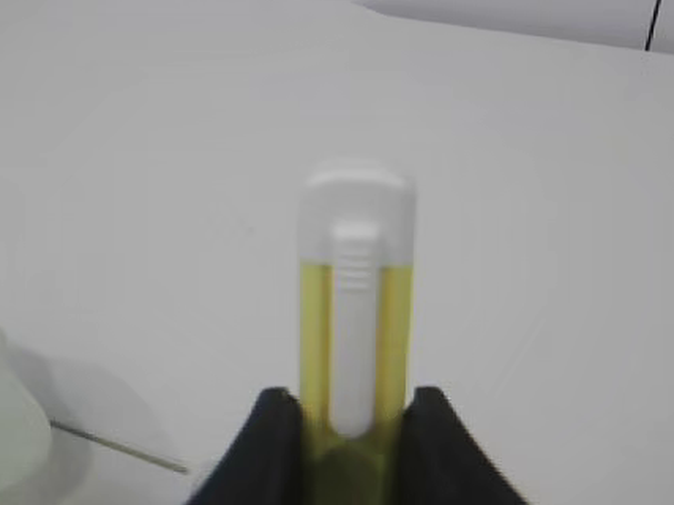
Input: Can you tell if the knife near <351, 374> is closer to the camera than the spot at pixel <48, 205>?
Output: Yep
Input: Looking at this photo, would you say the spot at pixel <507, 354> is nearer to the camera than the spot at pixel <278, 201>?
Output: Yep
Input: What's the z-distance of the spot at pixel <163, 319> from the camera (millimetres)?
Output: Estimated at 402 mm.
